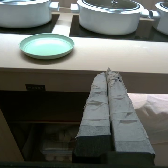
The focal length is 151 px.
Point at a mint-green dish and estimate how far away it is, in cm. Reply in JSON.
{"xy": [47, 45], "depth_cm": 60.0}
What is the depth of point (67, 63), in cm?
51.4
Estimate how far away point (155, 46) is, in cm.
68.6
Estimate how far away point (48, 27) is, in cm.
75.0
